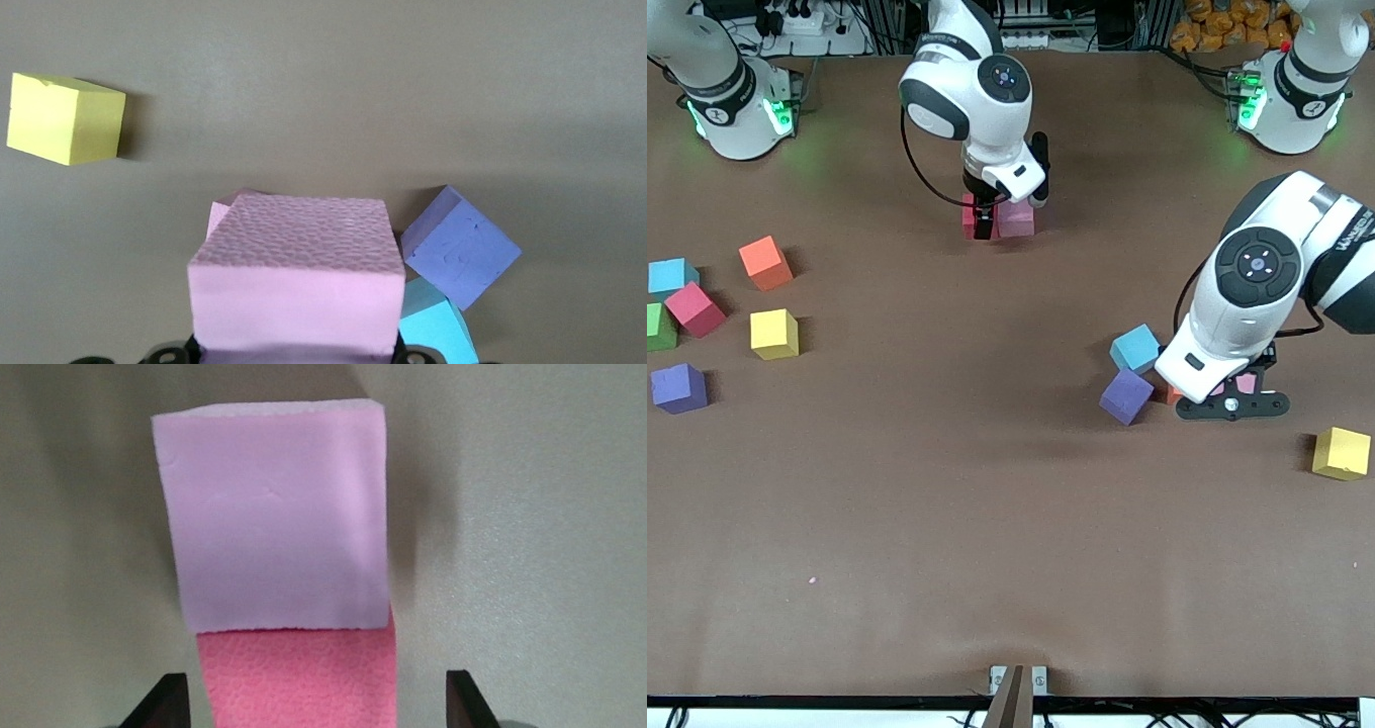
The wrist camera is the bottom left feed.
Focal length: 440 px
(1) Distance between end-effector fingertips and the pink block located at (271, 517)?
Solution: 76 mm
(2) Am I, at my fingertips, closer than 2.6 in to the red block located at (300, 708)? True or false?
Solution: true
